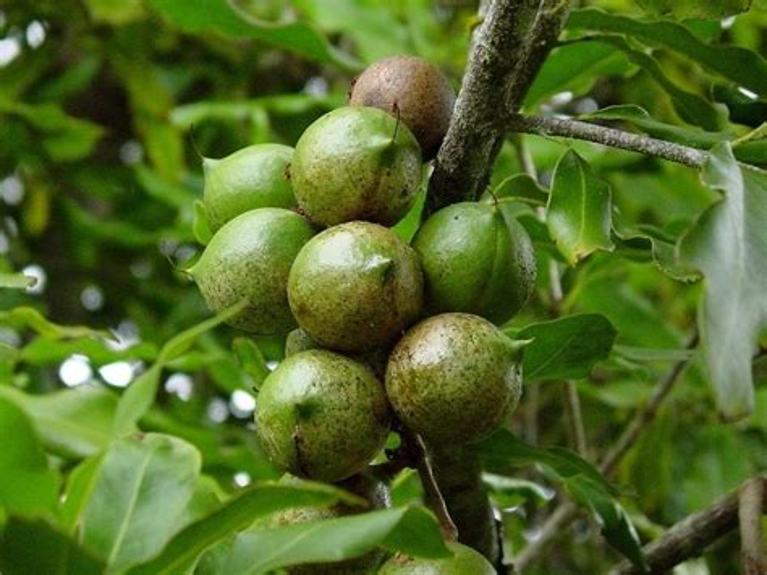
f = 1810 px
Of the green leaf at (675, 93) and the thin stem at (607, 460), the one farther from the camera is the thin stem.
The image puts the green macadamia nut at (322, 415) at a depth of 38 cm.
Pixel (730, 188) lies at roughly 38 cm from the camera.
